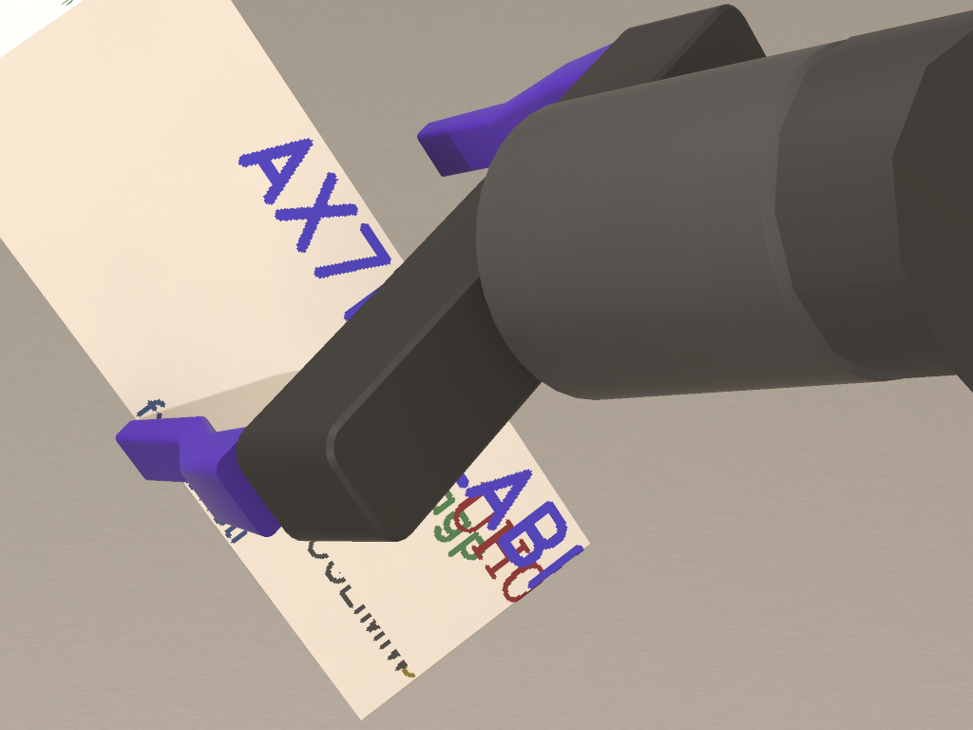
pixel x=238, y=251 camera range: 456 millimeters
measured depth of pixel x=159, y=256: 450 millimeters
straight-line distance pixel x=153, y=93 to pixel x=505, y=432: 110 millimeters
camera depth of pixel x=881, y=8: 2550 millimeters
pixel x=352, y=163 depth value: 2299 millimeters
